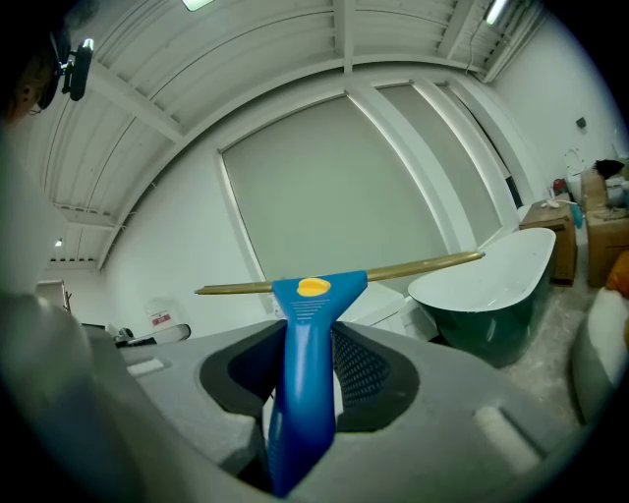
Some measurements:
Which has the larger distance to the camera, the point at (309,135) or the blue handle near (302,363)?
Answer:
the point at (309,135)
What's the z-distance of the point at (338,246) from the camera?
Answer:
around 113.6 centimetres
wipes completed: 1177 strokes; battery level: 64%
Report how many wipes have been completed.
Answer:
1177 strokes
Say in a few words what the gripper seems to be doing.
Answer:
holding a squeegee
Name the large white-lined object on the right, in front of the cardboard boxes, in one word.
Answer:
bathtub
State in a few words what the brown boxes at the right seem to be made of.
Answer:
cardboard
